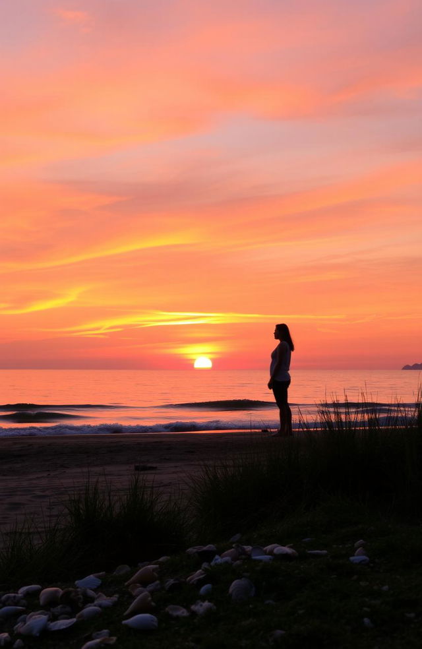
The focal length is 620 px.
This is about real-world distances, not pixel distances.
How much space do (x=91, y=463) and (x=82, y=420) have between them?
53.6ft

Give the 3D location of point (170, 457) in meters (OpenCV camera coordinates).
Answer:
(-0.71, 2.33, 10.85)

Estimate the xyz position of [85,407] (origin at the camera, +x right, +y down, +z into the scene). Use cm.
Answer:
(-646, 429, 3175)

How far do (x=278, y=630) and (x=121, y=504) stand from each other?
7.50 ft

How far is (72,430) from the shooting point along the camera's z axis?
1964 cm

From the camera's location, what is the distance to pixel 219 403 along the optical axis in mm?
32812

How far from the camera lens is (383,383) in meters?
54.2

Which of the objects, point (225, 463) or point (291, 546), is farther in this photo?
point (225, 463)

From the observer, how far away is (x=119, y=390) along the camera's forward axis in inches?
1764

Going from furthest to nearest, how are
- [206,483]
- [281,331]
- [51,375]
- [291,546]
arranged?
[51,375]
[281,331]
[206,483]
[291,546]

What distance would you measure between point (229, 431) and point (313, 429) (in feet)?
38.8

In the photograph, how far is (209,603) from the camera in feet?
10.4

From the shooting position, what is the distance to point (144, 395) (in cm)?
4025

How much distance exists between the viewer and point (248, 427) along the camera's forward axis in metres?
19.8

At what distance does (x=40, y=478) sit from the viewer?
28.7ft

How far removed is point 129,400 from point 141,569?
32.4 meters

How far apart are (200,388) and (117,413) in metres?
19.2

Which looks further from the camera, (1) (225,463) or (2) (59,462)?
(2) (59,462)

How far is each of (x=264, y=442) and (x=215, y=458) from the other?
9.16 ft

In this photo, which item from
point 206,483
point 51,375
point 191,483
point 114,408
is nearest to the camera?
point 206,483

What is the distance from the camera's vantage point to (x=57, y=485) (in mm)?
7980

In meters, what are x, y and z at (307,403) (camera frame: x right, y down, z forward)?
(5.11, 4.17, 32.66)

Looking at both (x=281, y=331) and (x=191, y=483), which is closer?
(x=191, y=483)
